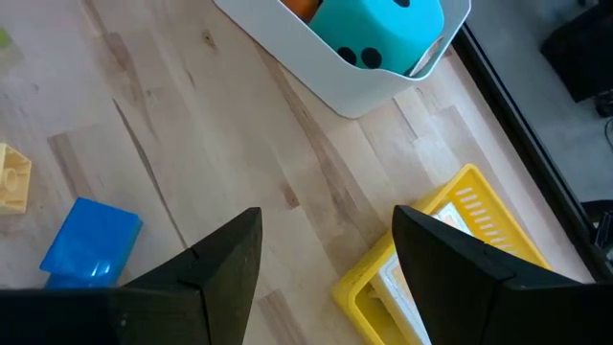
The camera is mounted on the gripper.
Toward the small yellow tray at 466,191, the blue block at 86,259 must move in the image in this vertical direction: up.
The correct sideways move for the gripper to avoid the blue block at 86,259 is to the right.
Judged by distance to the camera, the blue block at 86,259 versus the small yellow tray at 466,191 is closer.
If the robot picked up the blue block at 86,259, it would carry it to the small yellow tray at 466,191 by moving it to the right in the frame.
